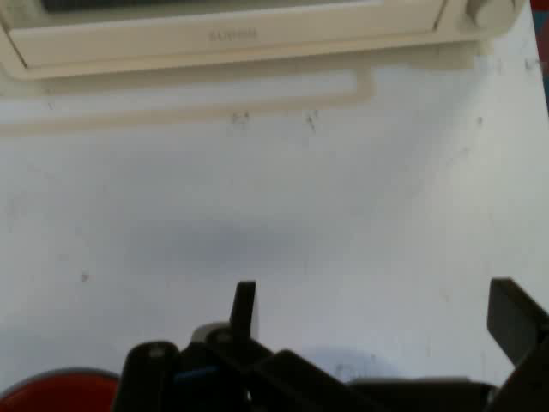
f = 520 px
Prompt: How far away does the point at (280, 329) sit from the point where this was shot? Answer in cm.
Response: 40.8 cm

Prompt: Which object lies further away from the lens, the point at (220, 205) or the point at (98, 383)?
Response: The point at (220, 205)

Prompt: How far from the camera would you say the point at (46, 59) is? Answer in cm.
Response: 43.9 cm

Prompt: what depth is the point at (214, 71) at
Answer in cm.
Response: 49.6 cm

Prompt: how far away is the point at (449, 97) from the camera in this shot
Answer in cm.
Response: 49.5 cm

Prompt: is the point at (180, 171) further away than 19 cm from cam
Answer yes or no.
Response: Yes

